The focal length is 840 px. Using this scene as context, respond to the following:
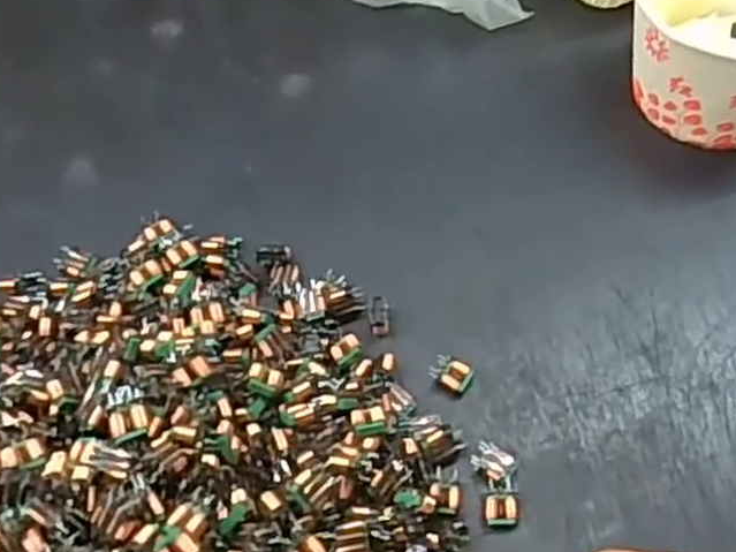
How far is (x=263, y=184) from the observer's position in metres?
0.49

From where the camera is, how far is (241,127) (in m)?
0.51

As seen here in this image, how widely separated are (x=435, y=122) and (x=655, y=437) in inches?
8.88

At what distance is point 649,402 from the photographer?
1.310 feet

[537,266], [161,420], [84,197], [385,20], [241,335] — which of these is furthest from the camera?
[385,20]

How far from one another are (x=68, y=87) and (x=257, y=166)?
0.442ft

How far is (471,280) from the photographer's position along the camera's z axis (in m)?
0.45

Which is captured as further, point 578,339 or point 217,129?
point 217,129

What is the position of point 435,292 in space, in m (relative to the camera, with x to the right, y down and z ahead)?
(0.037, 0.008, 0.448)

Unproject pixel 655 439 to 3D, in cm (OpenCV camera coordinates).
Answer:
(13.6, 7.7, 39.1)

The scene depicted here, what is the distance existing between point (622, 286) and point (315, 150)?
7.70 inches

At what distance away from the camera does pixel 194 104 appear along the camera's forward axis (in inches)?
20.54

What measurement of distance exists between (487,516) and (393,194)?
7.57 inches

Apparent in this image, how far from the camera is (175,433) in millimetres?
348

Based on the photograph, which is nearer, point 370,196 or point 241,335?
point 241,335

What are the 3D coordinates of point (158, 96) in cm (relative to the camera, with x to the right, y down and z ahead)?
(-12.7, -11.1, 52.6)

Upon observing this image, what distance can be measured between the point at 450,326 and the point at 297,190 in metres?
0.12

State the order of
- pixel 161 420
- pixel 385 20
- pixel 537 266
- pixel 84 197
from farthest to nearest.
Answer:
pixel 385 20 → pixel 84 197 → pixel 537 266 → pixel 161 420

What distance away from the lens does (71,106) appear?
1.720 feet

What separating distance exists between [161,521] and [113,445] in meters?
0.04

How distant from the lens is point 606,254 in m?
0.45

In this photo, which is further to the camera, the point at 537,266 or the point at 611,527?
the point at 537,266

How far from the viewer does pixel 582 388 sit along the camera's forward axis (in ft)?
1.34
